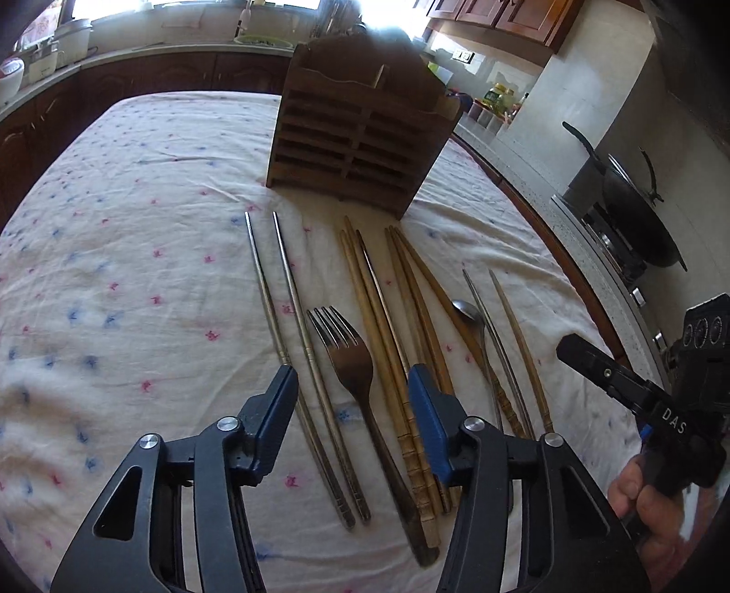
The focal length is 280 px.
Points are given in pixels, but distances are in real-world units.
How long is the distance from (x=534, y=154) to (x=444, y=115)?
79.8cm

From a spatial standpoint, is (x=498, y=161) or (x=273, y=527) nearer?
(x=273, y=527)

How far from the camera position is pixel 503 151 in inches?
25.25

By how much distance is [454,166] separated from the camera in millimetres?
483

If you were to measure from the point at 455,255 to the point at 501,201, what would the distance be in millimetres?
293

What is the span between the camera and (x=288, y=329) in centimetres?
16.4

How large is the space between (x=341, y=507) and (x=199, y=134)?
15.54 inches

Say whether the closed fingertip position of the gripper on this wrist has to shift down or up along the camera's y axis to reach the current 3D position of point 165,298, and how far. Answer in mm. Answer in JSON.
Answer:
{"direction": "up", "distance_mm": 35}

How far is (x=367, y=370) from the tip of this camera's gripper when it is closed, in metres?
0.032

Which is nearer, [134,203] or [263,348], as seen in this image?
[263,348]

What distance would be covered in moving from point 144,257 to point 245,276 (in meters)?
0.077

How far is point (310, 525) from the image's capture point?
101 mm

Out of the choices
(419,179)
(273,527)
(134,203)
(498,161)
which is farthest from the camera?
(498,161)

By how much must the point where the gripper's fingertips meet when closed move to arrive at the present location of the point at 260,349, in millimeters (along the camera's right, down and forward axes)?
(-50, -7, 19)

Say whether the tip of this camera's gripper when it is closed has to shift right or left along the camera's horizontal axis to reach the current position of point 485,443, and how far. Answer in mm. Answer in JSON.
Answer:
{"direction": "right", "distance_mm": 38}

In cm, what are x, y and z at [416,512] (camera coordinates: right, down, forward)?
(3.5, 11.5, 11.8)

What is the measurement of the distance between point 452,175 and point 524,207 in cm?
19.3

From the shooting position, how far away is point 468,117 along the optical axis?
2.981ft

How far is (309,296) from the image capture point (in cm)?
18.4

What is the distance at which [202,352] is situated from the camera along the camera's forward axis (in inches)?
5.34

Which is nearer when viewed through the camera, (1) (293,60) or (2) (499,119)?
(1) (293,60)

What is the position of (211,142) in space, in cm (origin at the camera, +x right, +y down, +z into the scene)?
(-16.5, -18.6, 26.5)

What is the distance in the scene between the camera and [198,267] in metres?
0.166

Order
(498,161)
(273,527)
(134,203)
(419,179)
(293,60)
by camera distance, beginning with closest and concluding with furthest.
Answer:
(273,527)
(293,60)
(134,203)
(419,179)
(498,161)

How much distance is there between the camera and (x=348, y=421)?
0.142 metres

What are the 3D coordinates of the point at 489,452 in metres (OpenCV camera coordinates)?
(0.037, 0.041, 0.061)

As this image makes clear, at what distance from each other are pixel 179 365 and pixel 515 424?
8.99 inches
